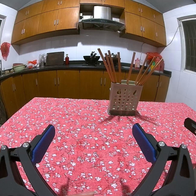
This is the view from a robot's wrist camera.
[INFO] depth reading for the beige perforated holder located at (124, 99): 14.6 inches.
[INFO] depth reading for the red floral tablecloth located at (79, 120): 13.5 inches.
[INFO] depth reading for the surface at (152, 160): 2.1 inches.
